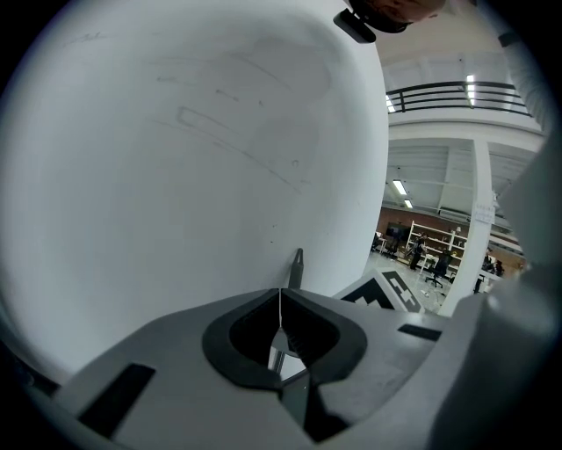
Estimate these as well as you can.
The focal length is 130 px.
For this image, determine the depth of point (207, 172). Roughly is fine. About 117 mm.
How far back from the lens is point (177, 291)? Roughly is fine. About 119 mm.
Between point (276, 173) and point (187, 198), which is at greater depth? Point (276, 173).
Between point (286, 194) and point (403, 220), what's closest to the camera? Point (286, 194).
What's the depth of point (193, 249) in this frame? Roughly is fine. About 123 mm.
